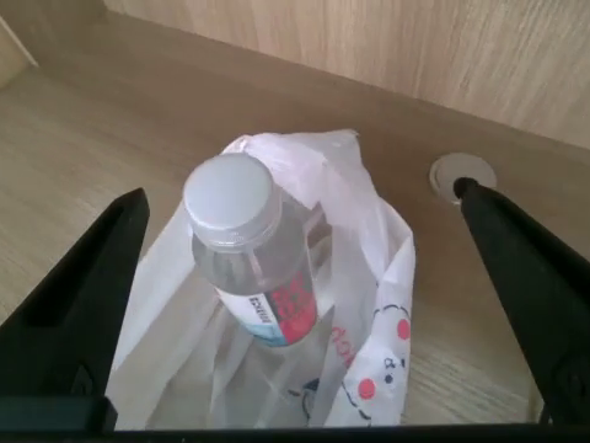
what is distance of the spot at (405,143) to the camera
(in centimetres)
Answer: 42.7 cm
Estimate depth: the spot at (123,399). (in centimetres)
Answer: 27.9 cm
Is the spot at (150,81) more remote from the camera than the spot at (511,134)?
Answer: Yes
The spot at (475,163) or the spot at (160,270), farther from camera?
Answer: The spot at (475,163)
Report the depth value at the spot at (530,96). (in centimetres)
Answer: 39.8 cm
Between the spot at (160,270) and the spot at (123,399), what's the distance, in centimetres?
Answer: 9.5 cm
